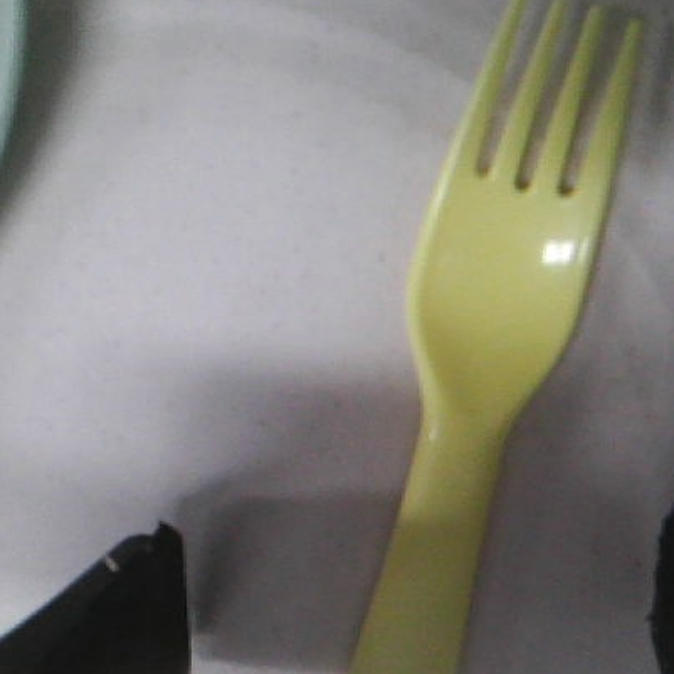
- From the wrist cam's point of view, where is the small bright yellow plastic fork at (508, 241) relative to the gripper's aim, horizontally and vertically in metres?
- The move is 0.013 m right and 0.046 m up.
